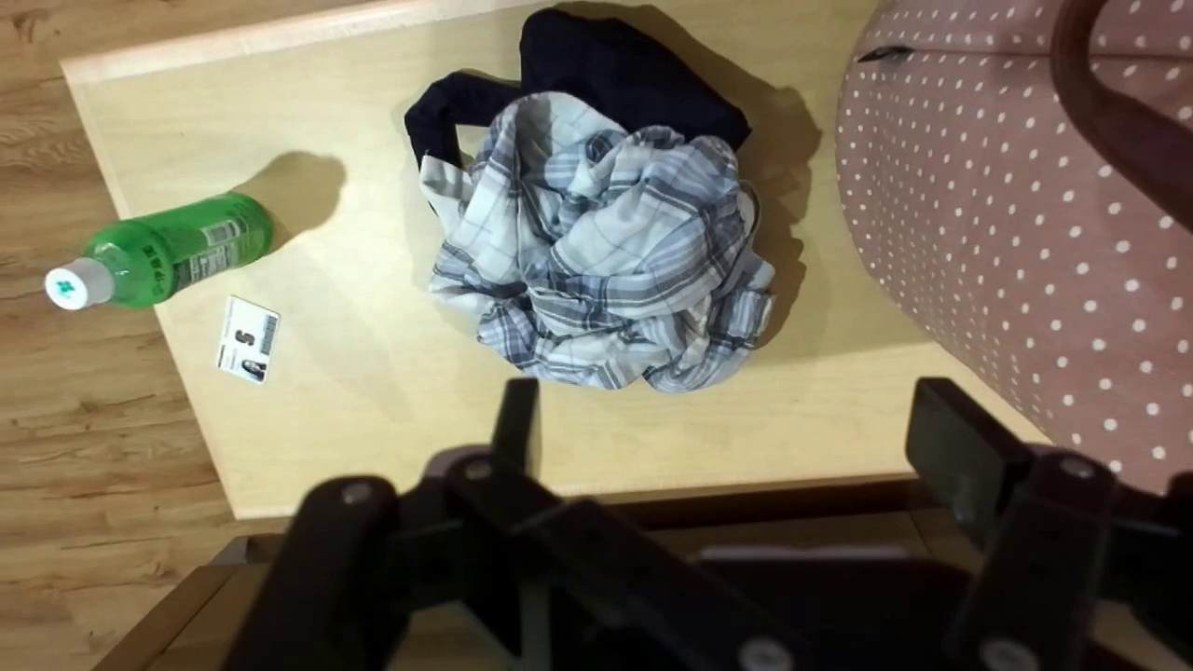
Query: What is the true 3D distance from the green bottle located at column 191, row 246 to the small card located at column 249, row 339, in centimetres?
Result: 17.5 centimetres
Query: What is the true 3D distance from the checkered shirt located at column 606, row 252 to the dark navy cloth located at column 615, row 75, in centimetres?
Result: 13.4 centimetres
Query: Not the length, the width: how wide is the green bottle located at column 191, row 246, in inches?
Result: 2.5 inches
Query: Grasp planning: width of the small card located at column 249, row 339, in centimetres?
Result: 5.5 centimetres
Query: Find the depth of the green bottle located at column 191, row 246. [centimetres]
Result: 54.3 centimetres
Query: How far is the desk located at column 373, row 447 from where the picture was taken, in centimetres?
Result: 72.6 centimetres
